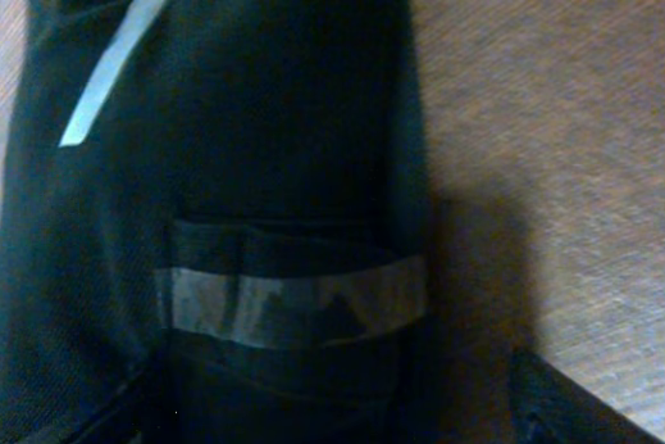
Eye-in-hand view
Aligning the claw with the garment at pixel (210, 268) in the gripper's own frame takes 0.02 m to the left and 0.03 m up.
